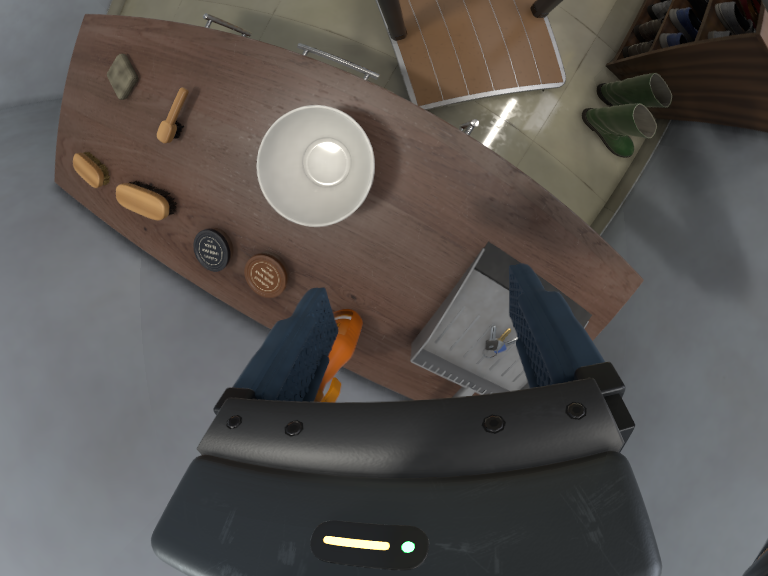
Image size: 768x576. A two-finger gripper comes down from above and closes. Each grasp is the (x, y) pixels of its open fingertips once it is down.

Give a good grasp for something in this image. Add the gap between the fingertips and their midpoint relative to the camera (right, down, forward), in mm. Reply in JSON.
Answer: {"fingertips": [[160, 178], [164, 224]], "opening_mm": 88, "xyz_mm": [-401, -155, 445]}

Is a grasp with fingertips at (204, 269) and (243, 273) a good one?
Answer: No

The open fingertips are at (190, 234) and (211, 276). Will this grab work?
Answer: No

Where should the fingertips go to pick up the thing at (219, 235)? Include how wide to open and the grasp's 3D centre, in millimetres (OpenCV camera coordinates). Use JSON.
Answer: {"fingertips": [[204, 224], [229, 268]], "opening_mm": 90, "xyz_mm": [-288, -71, 478]}

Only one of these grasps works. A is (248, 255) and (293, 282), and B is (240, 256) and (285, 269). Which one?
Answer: A

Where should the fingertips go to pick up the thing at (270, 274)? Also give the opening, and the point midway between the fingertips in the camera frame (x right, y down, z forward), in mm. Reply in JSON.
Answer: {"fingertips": [[251, 251], [288, 291]], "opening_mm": 90, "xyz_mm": [-188, -27, 487]}

